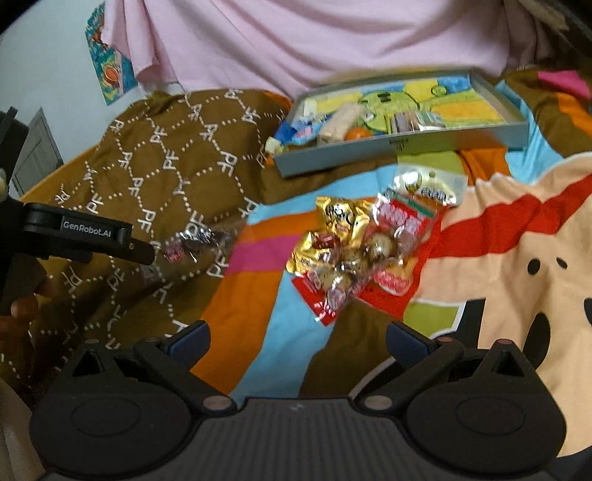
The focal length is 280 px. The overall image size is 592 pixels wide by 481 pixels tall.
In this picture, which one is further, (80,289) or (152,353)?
(80,289)

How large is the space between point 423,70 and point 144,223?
54.9 centimetres

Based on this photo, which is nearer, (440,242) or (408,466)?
(408,466)

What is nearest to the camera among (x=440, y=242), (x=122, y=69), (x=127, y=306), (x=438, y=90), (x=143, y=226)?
(x=440, y=242)

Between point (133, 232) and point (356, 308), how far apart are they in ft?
1.04

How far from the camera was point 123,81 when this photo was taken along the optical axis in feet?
1.92

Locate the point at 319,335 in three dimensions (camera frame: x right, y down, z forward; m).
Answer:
(0.017, 0.065, 0.227)

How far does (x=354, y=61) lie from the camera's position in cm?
41.1

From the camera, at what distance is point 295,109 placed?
451 millimetres

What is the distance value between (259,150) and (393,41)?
33.9 centimetres

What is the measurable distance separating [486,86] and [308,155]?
0.34 m

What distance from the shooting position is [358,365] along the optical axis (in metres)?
0.19

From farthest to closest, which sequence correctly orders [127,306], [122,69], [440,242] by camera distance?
[122,69] → [127,306] → [440,242]

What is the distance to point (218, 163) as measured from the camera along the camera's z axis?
351 mm

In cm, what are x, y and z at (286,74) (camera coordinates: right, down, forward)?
(-2.4, -36.4, 46.0)

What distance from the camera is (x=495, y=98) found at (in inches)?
11.60

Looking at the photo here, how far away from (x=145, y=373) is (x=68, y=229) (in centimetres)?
12.5

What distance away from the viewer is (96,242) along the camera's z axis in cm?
14.9

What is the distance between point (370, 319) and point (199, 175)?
283 mm

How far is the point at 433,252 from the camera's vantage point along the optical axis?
0.24 metres

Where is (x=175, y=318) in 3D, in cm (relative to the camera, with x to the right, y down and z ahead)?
(-12.7, 6.2, 26.0)

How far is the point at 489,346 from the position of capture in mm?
155

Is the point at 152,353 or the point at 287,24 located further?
the point at 287,24
